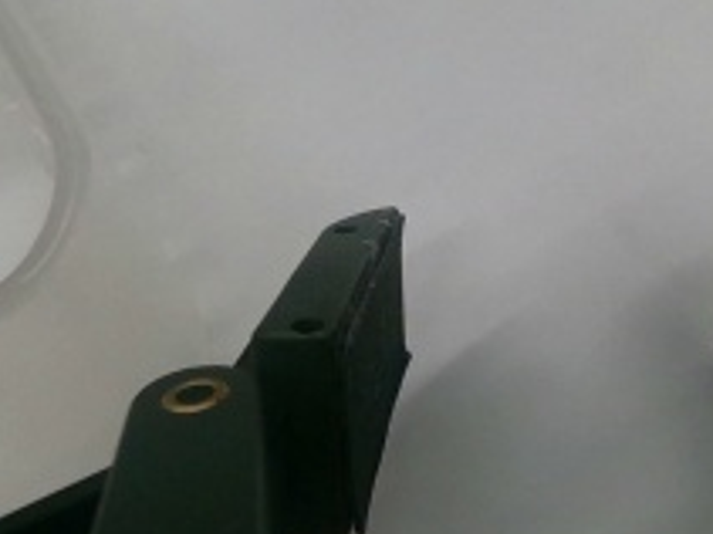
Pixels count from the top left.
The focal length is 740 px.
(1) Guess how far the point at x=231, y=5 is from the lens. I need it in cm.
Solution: 17.7 centimeters.
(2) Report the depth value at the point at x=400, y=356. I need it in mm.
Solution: 114 millimeters.
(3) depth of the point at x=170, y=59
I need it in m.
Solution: 0.173 meters.
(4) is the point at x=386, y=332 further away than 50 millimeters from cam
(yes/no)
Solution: Yes.
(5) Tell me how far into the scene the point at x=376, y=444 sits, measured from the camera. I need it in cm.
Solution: 8.5 centimeters.
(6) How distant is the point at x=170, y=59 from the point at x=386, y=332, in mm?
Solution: 108 millimeters.
